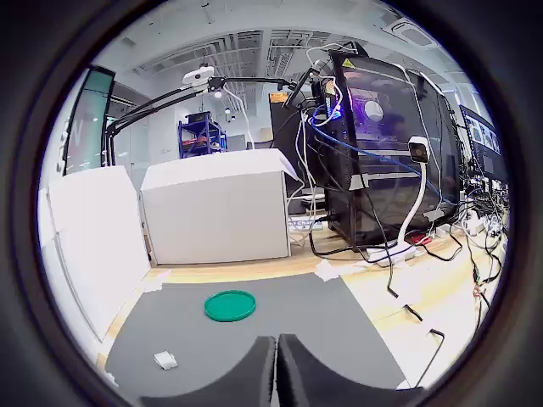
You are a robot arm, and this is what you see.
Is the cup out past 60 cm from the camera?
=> Not visible
